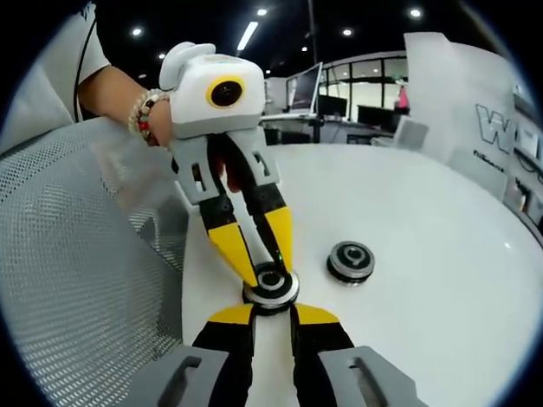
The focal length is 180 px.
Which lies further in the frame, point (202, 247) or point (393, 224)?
point (393, 224)

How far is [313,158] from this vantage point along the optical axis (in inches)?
18.79

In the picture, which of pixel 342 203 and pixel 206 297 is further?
pixel 342 203

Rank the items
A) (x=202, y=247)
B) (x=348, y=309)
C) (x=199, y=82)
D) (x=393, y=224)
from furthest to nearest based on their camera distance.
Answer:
1. (x=393, y=224)
2. (x=202, y=247)
3. (x=348, y=309)
4. (x=199, y=82)

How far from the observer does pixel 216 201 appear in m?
0.123

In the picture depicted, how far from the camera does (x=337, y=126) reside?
2001mm

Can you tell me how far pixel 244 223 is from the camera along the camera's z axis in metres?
0.219

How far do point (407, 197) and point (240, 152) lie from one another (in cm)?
32.8

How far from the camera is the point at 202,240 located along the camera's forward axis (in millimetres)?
192

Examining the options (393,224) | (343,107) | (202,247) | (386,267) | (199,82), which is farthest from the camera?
(343,107)

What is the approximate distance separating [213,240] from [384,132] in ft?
7.891

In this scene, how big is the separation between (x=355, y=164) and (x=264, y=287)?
0.444 metres

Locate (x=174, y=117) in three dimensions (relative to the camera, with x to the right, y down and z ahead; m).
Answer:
(-0.071, -0.064, 0.110)

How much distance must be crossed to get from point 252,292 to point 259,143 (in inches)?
4.75

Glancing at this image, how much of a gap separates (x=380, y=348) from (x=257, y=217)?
13.9 cm

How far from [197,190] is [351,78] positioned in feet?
14.088

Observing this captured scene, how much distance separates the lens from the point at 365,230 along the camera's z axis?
0.203 m

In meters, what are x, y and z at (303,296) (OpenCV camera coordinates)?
(0.025, 0.074, 0.131)

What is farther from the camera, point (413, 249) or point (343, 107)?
point (343, 107)

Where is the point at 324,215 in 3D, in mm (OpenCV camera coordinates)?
(69, 15, 234)

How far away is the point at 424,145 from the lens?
1.264m

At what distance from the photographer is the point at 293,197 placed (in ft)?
0.911

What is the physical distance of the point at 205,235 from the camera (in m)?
0.198
